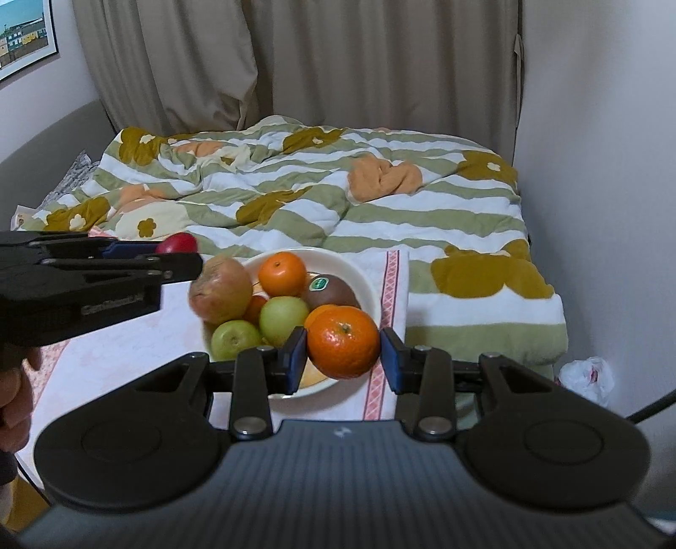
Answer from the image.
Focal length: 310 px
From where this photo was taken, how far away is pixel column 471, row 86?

1117 millimetres

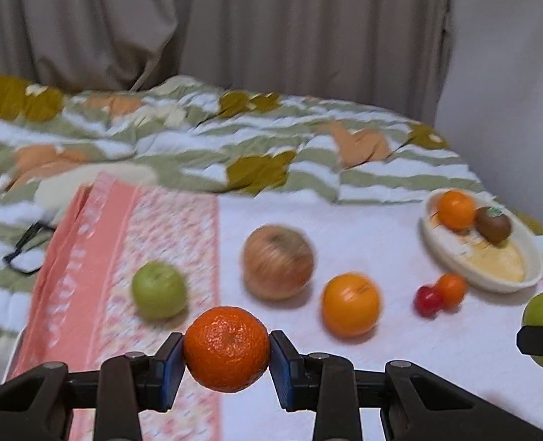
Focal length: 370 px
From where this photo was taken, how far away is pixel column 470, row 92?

1225 millimetres

